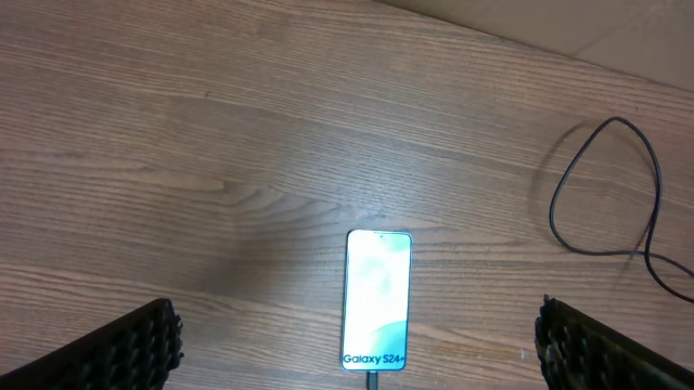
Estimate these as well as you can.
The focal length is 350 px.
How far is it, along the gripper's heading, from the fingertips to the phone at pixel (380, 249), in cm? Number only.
26.5
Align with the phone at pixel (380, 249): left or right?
right
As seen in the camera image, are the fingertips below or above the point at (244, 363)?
above
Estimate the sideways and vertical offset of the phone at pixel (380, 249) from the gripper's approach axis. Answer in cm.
right: 3.7, down: 16.1
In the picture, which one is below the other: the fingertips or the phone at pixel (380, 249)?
the fingertips
